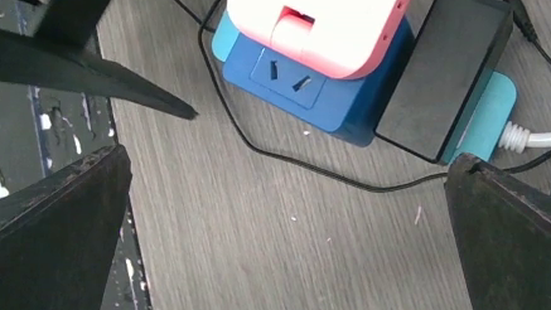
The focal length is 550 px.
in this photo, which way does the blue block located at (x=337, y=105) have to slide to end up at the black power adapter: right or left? right
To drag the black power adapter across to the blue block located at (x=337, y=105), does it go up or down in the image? down
